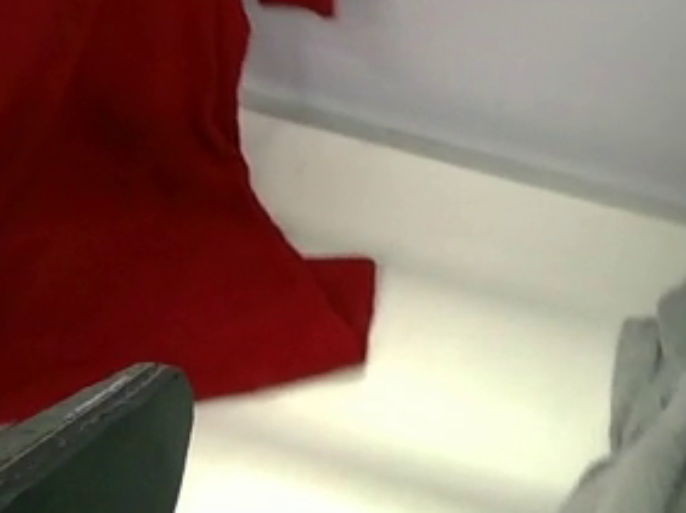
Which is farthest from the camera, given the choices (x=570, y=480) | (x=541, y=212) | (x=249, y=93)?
(x=249, y=93)

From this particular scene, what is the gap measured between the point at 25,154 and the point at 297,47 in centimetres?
24.6

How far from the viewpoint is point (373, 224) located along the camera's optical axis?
68.9 centimetres

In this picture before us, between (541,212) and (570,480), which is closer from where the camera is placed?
(570,480)

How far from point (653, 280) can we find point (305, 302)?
0.799ft

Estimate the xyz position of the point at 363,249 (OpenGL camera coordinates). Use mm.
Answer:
(16, 5, -673)

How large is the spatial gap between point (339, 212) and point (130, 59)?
0.178m

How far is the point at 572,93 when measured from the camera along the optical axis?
2.251ft

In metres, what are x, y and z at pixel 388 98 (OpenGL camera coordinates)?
(0.036, 0.124, -0.752)

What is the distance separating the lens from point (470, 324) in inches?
24.88

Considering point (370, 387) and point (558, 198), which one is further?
point (558, 198)

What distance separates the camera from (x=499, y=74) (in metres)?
0.697

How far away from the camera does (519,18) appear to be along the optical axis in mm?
656

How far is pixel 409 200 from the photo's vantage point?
704 millimetres

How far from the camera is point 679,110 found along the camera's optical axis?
0.664m

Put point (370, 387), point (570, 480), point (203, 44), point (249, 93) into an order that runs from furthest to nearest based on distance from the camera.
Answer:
point (249, 93), point (203, 44), point (370, 387), point (570, 480)

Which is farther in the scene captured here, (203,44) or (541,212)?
(541,212)

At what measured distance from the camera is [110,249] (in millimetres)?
649

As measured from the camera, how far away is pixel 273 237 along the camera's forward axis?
0.669 m

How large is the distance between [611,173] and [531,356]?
0.189 metres

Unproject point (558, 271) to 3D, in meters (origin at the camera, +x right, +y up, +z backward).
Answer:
(0.152, -0.010, -0.662)

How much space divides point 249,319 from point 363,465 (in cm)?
12.3

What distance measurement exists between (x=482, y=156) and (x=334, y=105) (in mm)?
126
